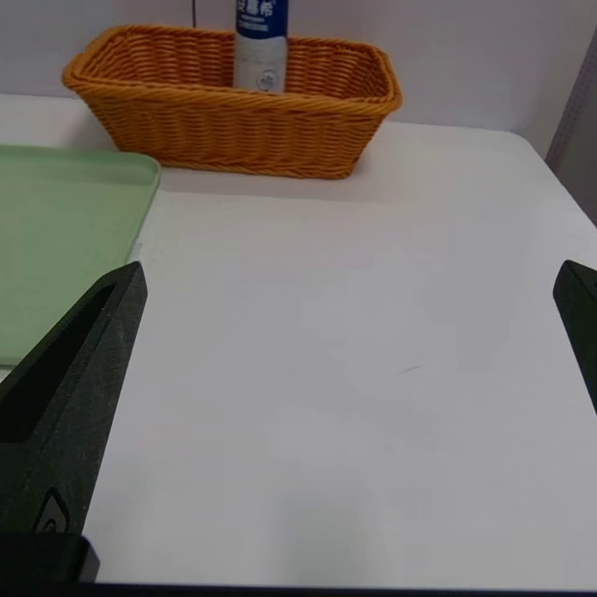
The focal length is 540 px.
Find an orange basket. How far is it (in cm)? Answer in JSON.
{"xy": [310, 142], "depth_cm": 48.1}
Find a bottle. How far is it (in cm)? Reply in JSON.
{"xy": [266, 52], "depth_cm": 47.9}
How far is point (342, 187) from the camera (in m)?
0.51
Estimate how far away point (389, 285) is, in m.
0.40
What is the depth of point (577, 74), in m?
0.62
